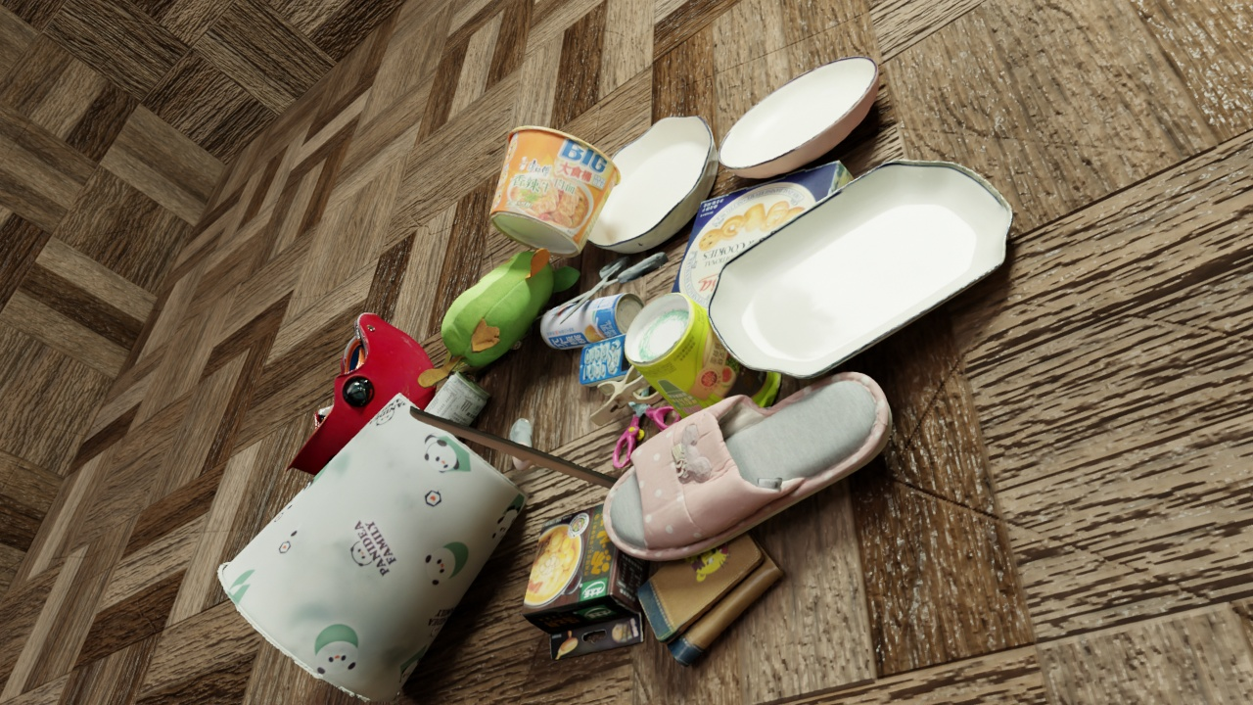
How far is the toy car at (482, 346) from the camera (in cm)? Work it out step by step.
Edges: (441, 330), (531, 324)
Real span across the view ≈ 12.3 cm
Span in pixels = sqrt((531 - 441)^2 + (330 - 324)^2) = 90 px
Focal length ≈ 900 px
Depth = focal length * real span / span in pixels = 900 * 12.3 / 90 = 123.0 cm
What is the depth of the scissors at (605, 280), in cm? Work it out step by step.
Edges: (549, 312), (664, 252)
Real span across the view ≈ 15.2 cm
Span in pixels = sqrt((664 - 549)^2 + (312 - 252)^2) = 130 px
Depth = focal length * real span / span in pixels = 900 * 15.2 / 130 = 105.2 cm
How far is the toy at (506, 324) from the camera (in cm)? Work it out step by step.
Edges: (425, 386), (564, 265)
Real span across the view ≈ 22.7 cm
Span in pixels = sqrt((564 - 425)^2 + (386 - 265)^2) = 184 px
Depth = focal length * real span / span in pixels = 900 * 22.7 / 184 = 111.0 cm
